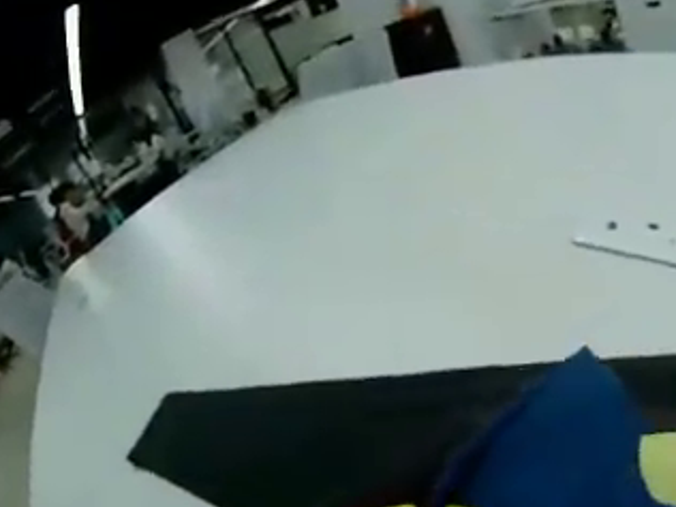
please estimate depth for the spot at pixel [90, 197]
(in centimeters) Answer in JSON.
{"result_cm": 473.7}
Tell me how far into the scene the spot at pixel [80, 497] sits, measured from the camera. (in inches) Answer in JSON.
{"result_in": 14.3}
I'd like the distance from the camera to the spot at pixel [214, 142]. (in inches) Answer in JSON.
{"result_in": 208.7}
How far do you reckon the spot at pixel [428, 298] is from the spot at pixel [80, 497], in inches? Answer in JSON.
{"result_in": 15.9}
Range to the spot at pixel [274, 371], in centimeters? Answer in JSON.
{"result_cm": 37.7}
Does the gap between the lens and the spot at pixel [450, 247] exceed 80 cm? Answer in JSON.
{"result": false}
